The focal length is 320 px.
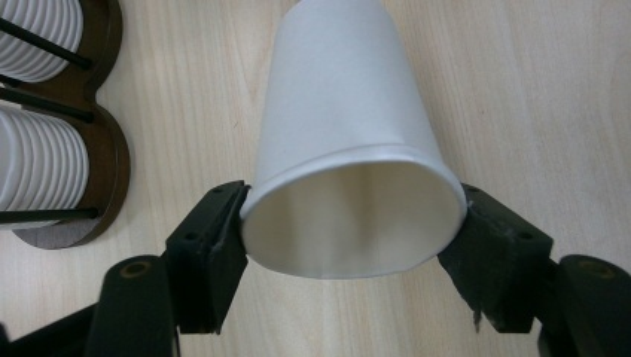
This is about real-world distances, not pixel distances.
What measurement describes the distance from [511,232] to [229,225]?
0.061 metres

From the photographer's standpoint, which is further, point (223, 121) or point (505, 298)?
point (223, 121)

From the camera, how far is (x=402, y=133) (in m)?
0.064

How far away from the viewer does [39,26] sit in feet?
0.641

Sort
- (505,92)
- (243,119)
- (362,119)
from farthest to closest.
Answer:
(243,119)
(505,92)
(362,119)

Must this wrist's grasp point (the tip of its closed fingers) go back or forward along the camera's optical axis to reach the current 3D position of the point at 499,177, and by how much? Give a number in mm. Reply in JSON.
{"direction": "forward", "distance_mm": 56}

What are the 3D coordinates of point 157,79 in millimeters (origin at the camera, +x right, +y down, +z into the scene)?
(-108, -68, 219)

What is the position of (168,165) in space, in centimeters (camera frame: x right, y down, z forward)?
(-9.7, -0.9, 21.2)

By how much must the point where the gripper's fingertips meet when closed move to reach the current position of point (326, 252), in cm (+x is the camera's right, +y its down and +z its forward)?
(-0.6, 1.4, -2.1)

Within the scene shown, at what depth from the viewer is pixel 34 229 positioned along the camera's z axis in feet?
0.719

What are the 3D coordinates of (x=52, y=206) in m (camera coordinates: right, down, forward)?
(-0.160, 0.016, 0.195)

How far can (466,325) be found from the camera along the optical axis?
0.168 metres

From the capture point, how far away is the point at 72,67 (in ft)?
0.723

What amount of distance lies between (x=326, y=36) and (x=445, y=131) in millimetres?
114

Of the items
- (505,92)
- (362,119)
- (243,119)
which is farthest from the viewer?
(243,119)

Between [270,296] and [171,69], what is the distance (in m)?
0.162

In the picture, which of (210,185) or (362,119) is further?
(210,185)

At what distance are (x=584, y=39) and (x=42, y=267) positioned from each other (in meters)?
0.367

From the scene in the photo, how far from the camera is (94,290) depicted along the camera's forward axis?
21.9 centimetres

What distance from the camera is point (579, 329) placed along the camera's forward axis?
0.052m

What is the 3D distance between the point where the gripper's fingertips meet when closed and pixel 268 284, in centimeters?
10.3

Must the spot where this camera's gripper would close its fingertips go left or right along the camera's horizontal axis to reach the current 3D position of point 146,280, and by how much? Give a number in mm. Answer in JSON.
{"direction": "left", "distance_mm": 42}

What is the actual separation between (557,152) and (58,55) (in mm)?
293

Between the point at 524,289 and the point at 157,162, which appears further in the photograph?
the point at 157,162

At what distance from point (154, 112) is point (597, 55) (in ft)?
0.851

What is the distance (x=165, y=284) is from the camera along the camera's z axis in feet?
0.199

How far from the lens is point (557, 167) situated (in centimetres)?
16.4
